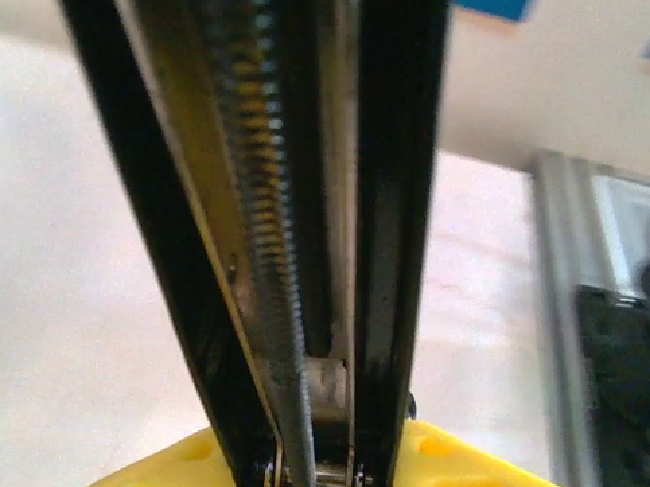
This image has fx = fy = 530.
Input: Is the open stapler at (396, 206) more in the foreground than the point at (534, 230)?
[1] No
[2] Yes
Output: [2]
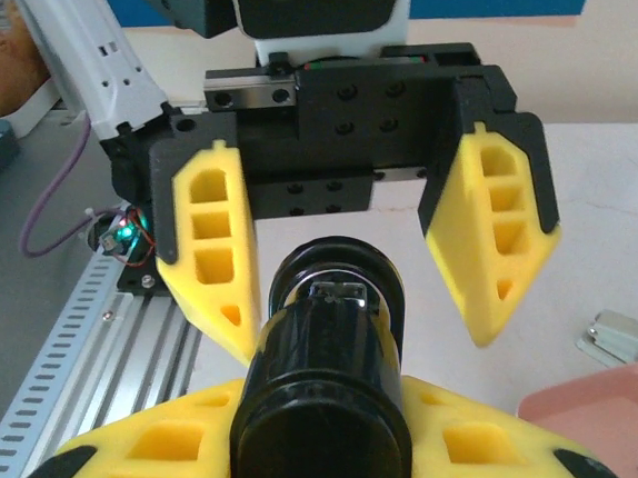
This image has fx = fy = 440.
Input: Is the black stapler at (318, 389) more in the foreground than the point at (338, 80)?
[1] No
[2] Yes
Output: [2]
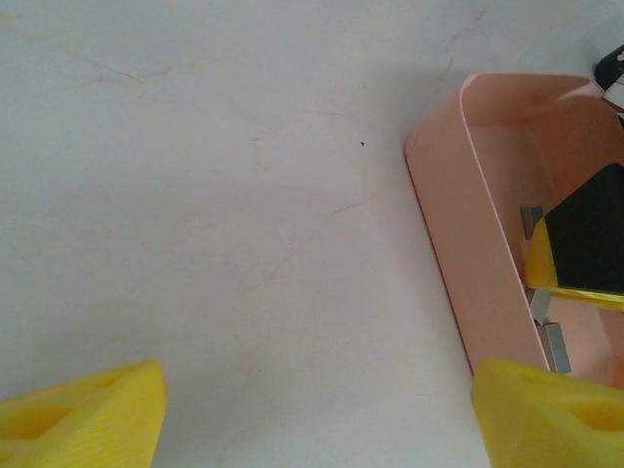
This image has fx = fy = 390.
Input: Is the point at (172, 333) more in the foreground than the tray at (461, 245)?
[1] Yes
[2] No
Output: [1]
